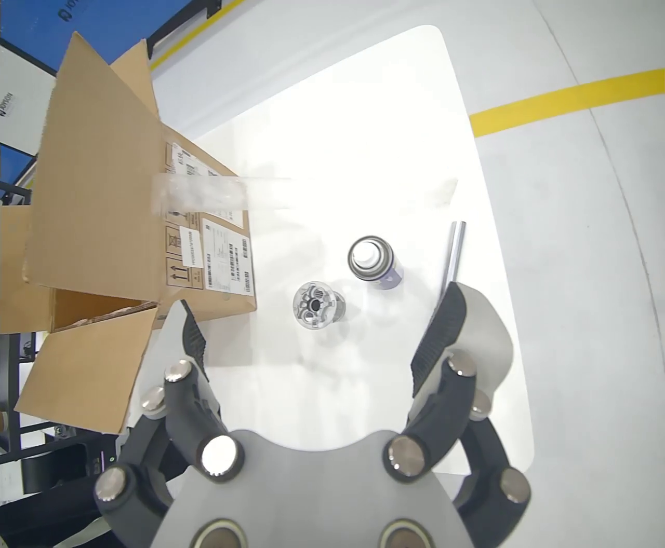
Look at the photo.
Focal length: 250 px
<question>More than 14 cm between the camera and the can at (374, 262)? (Y/N)</question>
<answer>Y</answer>
<question>How far is the spool at (317, 306) from where the picture was taken (centimetres)? Tell me briefly.</question>
<answer>Close to 30.0 cm.</answer>
<question>Does the camera see the white table at (364, 129) from a shorter distance than the rod at (454, 254)? (Y/N)</question>
<answer>N</answer>
